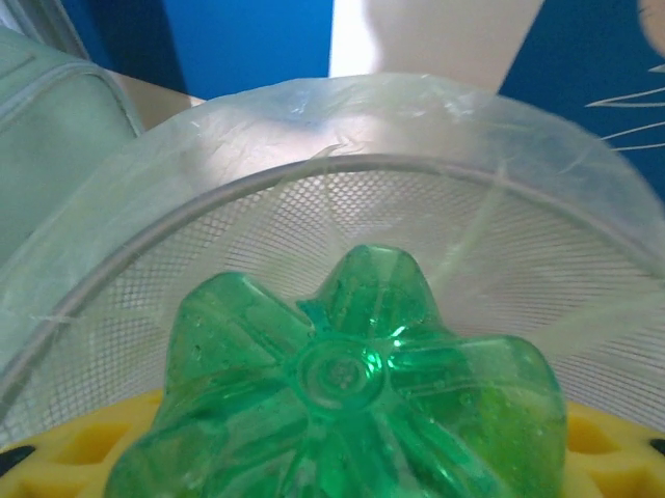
Point (40, 68) sits 259 millimeters from the camera.
In this photo, of point (137, 268) and point (553, 16), the one closer to the camera is point (137, 268).
From the viewpoint of this photo, point (562, 208) is 162 millimeters away.
The camera's distance to point (112, 338) comes out to 153 millimeters.
In camera coordinates, point (296, 114) has a depth of 155 millimeters.
The distance between the lens and point (229, 55) is 338 millimeters.
